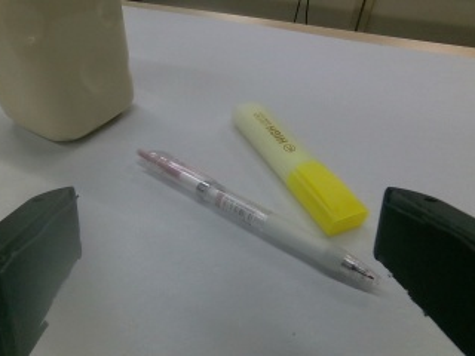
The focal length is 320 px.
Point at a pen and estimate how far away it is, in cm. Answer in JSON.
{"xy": [305, 246], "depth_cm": 15.2}
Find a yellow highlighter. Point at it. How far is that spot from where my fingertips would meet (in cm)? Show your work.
Where the fingertips would meet: pixel (222, 196), depth ≈ 11.2 cm
Yellow highlighter: pixel (337, 211), depth ≈ 15.8 cm
Forward = object depth - fingertip depth = 15.8 - 11.2 = 4.6 cm
Right of the fingertips ≈ 6.0 cm
Down from the fingertips ≈ 1.0 cm
Total distance = √(forward² + right² + down²) = √(4.6² + 6.0² + 1.0²) = 7.6 cm
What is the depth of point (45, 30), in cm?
17.4
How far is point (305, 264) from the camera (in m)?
0.15
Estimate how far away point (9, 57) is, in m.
0.18
